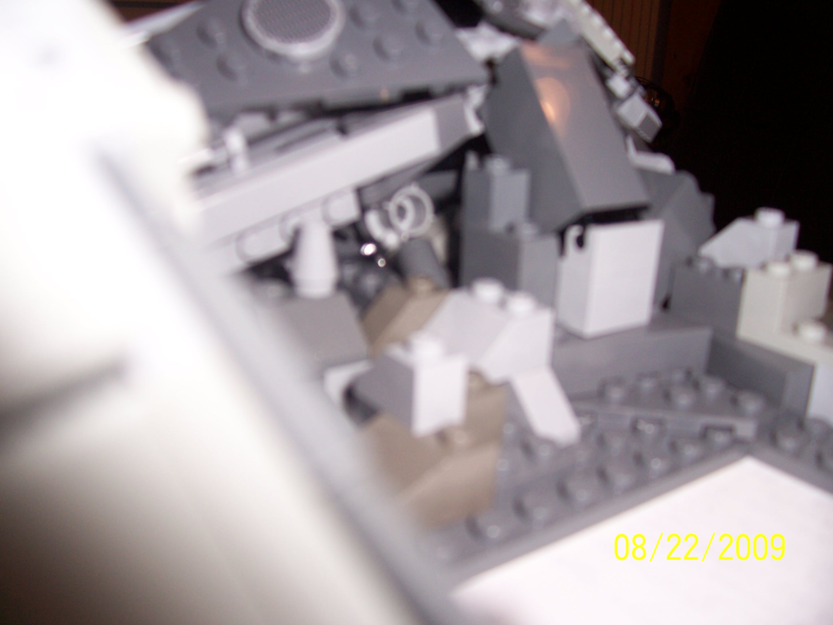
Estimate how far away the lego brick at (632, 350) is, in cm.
14.7
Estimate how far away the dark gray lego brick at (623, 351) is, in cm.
14.7
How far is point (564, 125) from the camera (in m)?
0.137
